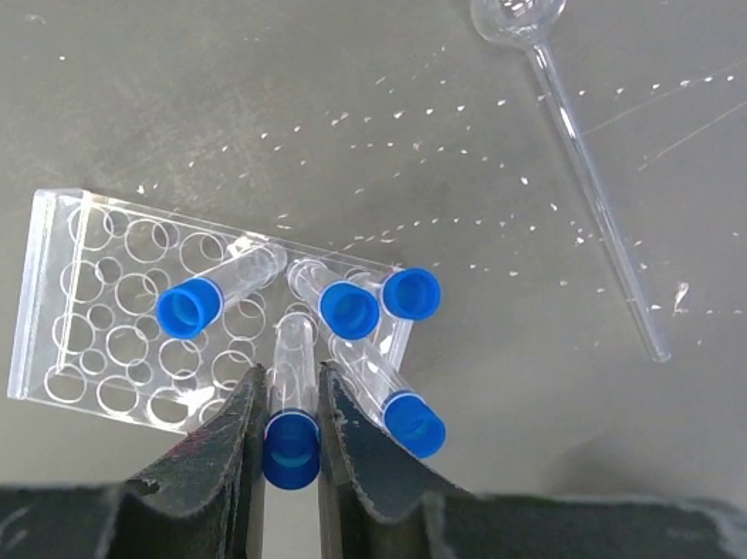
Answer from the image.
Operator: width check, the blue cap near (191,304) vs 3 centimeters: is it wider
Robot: no
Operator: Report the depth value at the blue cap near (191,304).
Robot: roughly 13 centimeters
